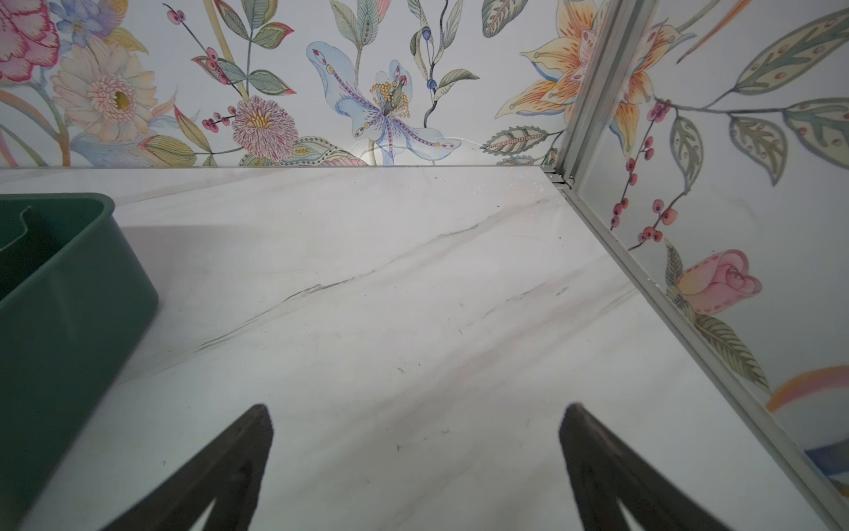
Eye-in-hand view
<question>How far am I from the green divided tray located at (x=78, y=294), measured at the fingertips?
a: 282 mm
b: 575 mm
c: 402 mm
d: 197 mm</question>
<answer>d</answer>
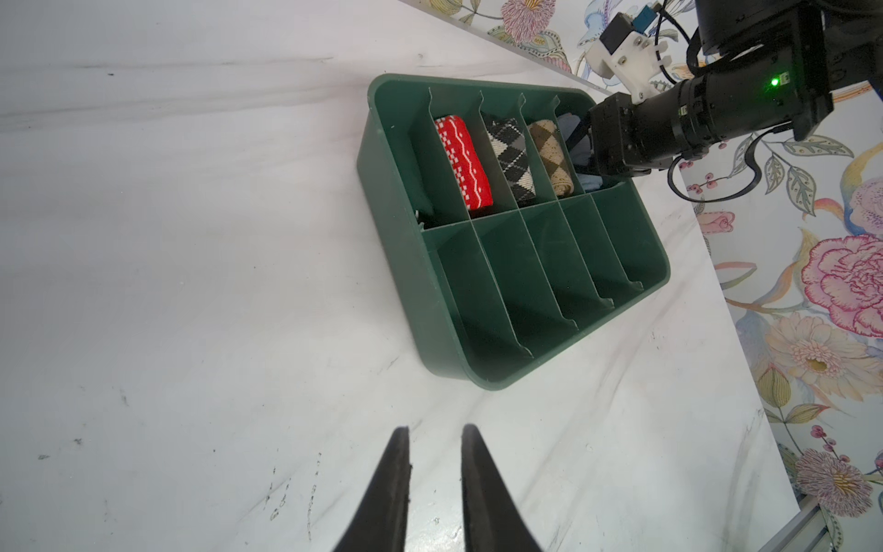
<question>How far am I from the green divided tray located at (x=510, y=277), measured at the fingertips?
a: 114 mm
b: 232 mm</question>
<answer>b</answer>
